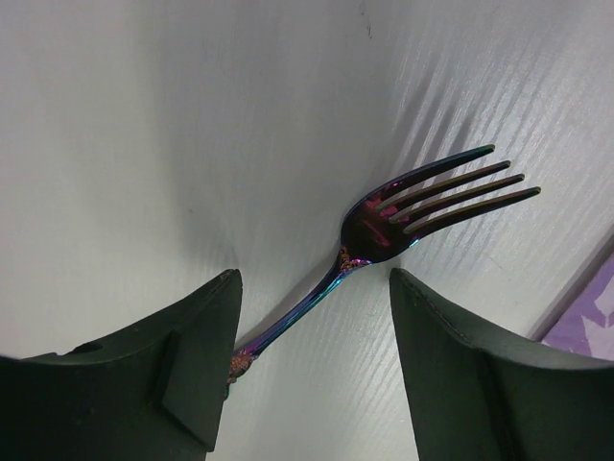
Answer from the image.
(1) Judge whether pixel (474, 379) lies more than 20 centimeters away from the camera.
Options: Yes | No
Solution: No
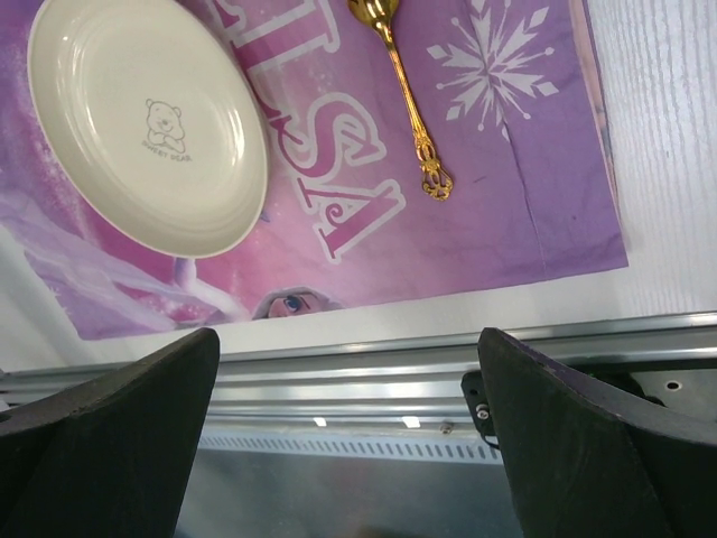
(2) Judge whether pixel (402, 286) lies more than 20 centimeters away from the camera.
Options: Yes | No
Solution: Yes
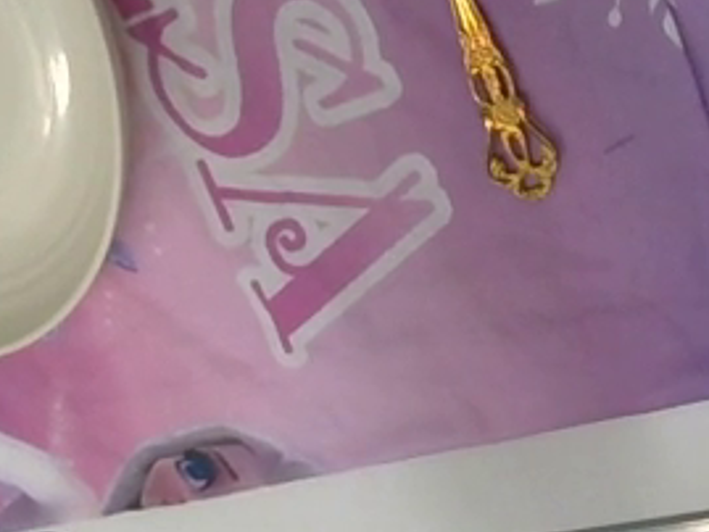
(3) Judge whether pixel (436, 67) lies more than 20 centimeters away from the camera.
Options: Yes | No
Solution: Yes
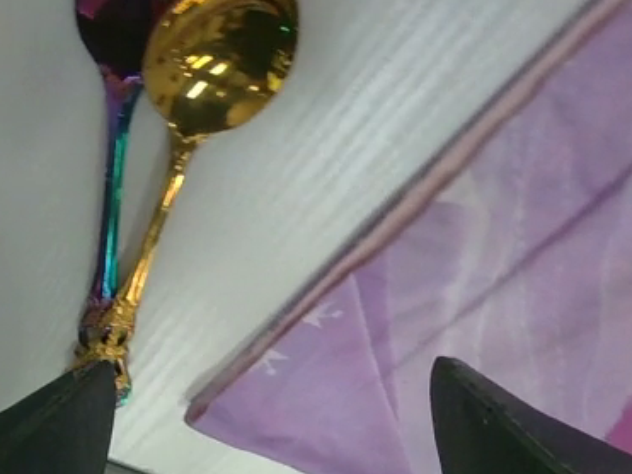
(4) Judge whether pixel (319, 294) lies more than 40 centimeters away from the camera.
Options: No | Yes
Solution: No
